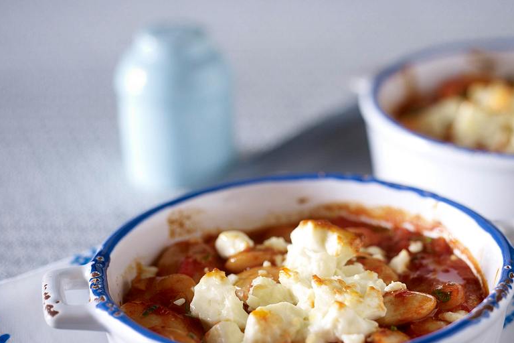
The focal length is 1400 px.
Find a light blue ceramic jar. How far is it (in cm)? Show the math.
Pixel: (173, 108)
Edges: (169, 24), (176, 187)
Size in the image = sqrt((176 - 169)^2 + (187 - 24)^2) = 163 px
Real size ≈ 7.7 cm
Distance = focal length * real size / size in the image = 1400 * 7.7 / 163 = 66.1 cm
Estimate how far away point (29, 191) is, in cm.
67.1
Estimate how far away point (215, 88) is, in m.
0.666
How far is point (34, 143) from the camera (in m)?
0.728
